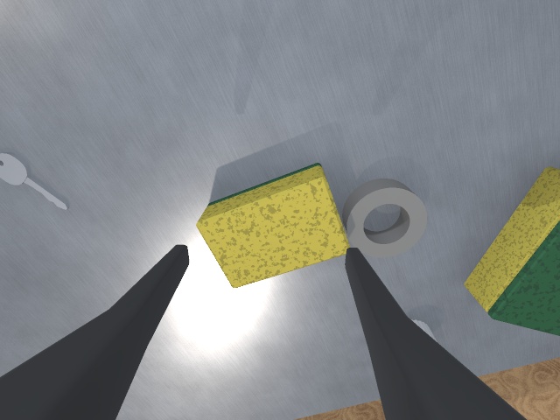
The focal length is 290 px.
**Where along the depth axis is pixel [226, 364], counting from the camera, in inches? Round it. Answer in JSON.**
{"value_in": 12}

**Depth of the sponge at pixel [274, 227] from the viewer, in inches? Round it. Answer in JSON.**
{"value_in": 7}

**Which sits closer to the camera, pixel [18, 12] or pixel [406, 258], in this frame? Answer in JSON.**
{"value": "pixel [18, 12]"}

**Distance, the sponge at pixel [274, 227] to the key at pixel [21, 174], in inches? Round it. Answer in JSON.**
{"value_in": 7}

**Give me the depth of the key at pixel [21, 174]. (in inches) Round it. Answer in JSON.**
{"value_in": 8}

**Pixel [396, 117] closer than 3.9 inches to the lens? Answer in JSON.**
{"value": false}

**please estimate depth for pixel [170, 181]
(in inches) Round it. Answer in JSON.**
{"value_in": 8}

